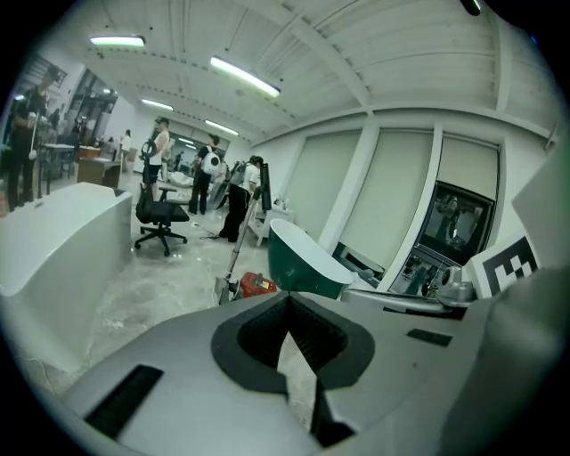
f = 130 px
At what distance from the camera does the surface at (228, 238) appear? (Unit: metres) 2.12 m.
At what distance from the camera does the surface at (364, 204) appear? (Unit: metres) 1.67 m.
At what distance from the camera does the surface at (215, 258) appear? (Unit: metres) 1.54 m.
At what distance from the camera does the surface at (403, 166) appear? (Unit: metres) 1.29 m.
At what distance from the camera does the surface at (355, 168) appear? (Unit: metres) 1.66 m.
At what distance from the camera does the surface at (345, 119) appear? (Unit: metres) 1.91 m.
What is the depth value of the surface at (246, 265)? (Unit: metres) 1.69 m.
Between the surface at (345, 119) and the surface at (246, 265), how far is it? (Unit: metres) 2.87 m.
